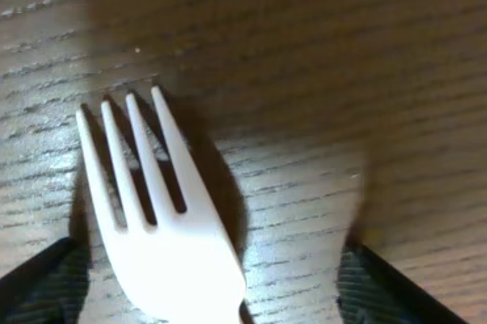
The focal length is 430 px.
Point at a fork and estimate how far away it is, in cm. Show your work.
Pixel: (175, 263)
Opposite edges: (109, 257), (216, 210)
Size in pixels = sqrt((216 - 109)^2 + (257 - 210)^2) = 117 px
Actual size: about 2.4 cm
Distance from the camera = focal length * actual size / size in pixels = 430 * 2.4 / 117 = 8.8 cm
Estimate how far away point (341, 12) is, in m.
0.072
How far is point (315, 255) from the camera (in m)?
0.094
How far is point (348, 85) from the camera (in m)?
0.077
